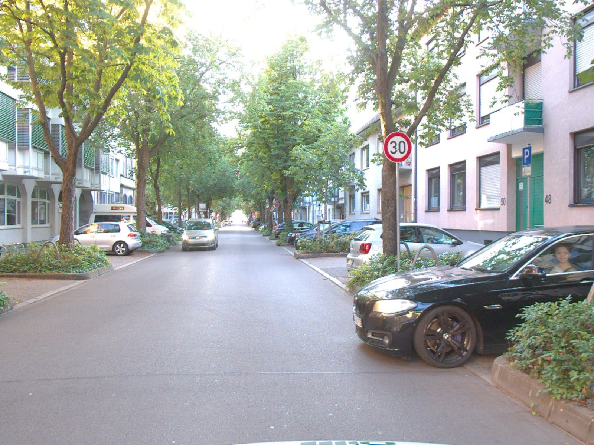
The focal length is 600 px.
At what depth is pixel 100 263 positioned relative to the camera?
18.3 meters

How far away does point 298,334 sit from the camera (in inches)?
324

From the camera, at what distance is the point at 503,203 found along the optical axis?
20.6 meters

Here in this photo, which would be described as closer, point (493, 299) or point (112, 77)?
point (493, 299)

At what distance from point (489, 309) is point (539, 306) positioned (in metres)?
1.05

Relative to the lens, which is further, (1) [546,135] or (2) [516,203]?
(2) [516,203]

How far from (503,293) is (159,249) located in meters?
25.8

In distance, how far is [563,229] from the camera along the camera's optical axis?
7.03 metres

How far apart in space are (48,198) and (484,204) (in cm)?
2507

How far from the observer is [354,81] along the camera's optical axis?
13713 millimetres

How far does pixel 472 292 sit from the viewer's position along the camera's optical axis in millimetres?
6498

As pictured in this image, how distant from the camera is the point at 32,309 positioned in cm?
1138

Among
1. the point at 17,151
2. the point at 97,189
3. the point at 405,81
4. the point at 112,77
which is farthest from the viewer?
the point at 97,189

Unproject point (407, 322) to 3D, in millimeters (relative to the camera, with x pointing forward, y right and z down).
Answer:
(6379, 1183, 1015)

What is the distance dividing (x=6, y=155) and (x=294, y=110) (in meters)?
15.5

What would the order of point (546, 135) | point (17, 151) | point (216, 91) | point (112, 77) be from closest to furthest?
point (546, 135) → point (112, 77) → point (17, 151) → point (216, 91)

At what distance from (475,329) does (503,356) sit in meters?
0.42

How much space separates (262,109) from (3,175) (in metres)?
13.0

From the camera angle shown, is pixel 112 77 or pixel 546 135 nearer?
pixel 546 135

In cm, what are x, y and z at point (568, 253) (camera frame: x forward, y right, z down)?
(698, 321, 34)

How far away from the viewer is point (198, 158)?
4188cm

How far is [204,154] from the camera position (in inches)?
1667

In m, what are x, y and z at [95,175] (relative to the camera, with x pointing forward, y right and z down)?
(40.00, -13.27, -2.94)
